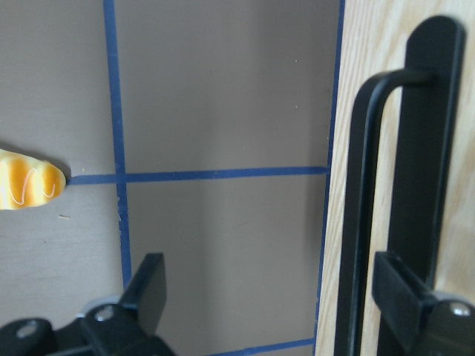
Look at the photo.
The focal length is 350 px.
(1) How far must the arm move sideways so the gripper is aligned with the handle @ [362, 222]? Roughly is fine. Say it as you would aloud.
Solution: Right four centimetres
(2) How far from the camera would you say the handle @ [362, 222] is? Roughly is fine. Say it as you would aloud.
Solution: Fifteen centimetres
(3) How much up or down, in end-effector terms, separates the jaws' aim from the handle @ [362, 222]? Roughly is fine. Say it as you would aloud.
Solution: Up two centimetres
